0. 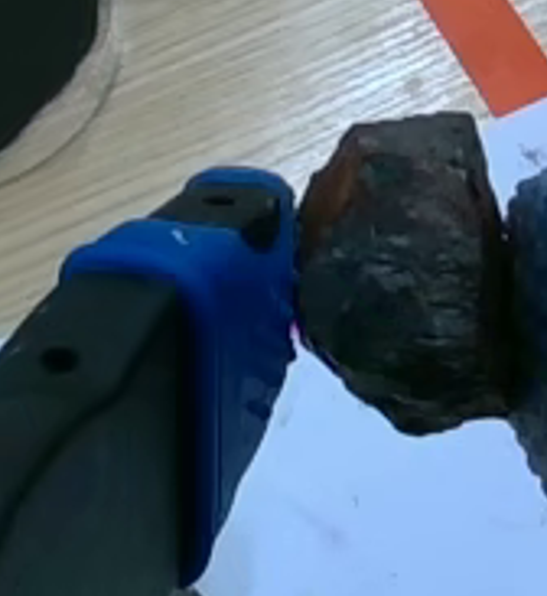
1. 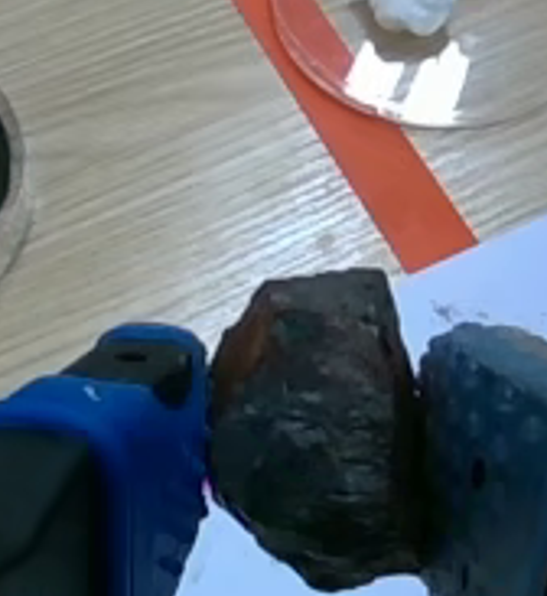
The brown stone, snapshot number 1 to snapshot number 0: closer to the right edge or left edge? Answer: Right edge
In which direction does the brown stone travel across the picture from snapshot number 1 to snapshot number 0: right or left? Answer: Right
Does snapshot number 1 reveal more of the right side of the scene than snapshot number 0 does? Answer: Yes
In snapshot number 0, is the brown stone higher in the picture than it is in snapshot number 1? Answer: Yes
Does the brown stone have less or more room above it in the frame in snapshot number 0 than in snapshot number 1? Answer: Less
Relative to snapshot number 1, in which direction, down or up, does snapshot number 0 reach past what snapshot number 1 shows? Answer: Down
